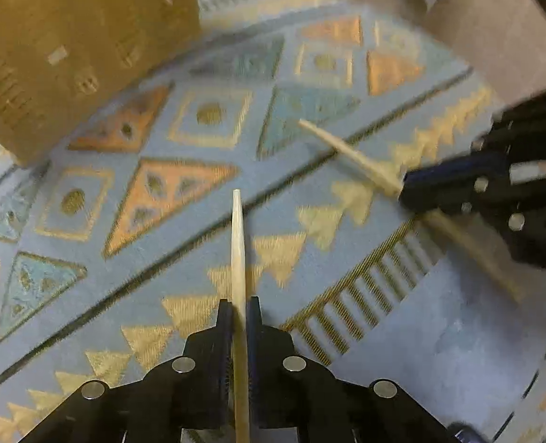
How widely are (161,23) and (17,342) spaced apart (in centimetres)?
23.2

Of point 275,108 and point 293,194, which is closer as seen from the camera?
point 293,194

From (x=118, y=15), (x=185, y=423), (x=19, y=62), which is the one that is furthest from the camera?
(x=118, y=15)

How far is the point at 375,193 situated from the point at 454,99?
15.2cm

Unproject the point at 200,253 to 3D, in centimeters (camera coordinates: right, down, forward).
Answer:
(-3.6, 1.6, 14.3)

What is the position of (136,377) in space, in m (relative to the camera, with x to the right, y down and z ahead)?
(-0.066, 0.077, 0.117)

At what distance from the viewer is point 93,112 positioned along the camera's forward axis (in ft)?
0.554

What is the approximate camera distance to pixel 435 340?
0.450ft

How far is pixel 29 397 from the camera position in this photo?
10.0 centimetres

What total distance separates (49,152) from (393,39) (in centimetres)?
32.1

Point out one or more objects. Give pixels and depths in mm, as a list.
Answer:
- cardboard box (51, 32): 101 mm
- blue patterned cloth (477, 340): 139 mm
- pale wooden chopstick (238, 245): 143 mm

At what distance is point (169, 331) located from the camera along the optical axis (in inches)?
5.01

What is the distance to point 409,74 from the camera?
21.4 cm

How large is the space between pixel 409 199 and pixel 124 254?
0.511ft

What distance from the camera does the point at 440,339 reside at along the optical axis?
0.452 ft

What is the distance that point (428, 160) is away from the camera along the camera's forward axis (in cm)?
18.0

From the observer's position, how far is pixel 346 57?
0.689 feet

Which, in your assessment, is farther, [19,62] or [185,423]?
[19,62]
